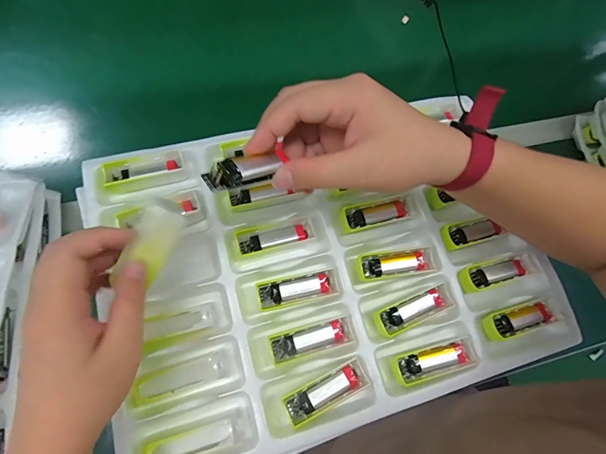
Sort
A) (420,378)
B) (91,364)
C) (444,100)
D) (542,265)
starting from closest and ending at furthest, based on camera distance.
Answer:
(91,364) → (420,378) → (542,265) → (444,100)

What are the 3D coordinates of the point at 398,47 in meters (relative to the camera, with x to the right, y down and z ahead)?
(0.234, -0.442, 0.869)

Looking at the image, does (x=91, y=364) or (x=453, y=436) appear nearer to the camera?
(x=91, y=364)

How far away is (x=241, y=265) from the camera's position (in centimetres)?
35.9

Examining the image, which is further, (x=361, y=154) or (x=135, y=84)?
(x=135, y=84)

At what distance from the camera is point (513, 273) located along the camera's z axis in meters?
0.38

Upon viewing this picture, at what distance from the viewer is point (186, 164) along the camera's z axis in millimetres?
381

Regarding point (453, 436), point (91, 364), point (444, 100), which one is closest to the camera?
point (91, 364)

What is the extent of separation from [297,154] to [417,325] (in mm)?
211

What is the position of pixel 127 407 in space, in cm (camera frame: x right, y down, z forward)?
(-14.9, 15.3, 29.9)

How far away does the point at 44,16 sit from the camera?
534 millimetres

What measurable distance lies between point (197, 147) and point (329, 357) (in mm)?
255

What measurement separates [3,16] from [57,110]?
16.8cm

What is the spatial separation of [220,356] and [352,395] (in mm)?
128

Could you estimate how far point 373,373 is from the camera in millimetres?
330

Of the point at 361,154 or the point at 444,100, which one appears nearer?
the point at 361,154

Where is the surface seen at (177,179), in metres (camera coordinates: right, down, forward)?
(-0.134, -0.051, 0.377)

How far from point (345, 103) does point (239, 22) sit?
518 millimetres

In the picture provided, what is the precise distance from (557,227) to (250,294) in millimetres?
279

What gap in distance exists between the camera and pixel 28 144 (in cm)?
48.9

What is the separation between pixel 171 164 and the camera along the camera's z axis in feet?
1.23

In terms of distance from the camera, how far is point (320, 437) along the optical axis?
30.9 cm

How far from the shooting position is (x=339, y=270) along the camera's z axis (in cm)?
35.4
